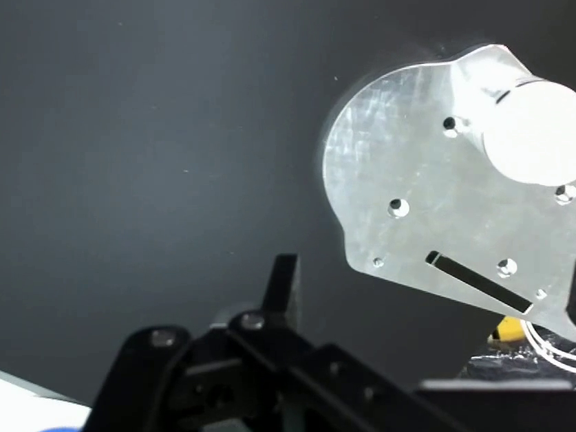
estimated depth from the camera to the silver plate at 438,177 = 35.1cm
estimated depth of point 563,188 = 35.3cm
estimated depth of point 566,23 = 32.1cm
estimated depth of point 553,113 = 24.7cm
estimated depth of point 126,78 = 36.8cm
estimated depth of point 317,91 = 35.7cm
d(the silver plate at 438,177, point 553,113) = 11.1cm
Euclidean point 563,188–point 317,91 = 19.4cm
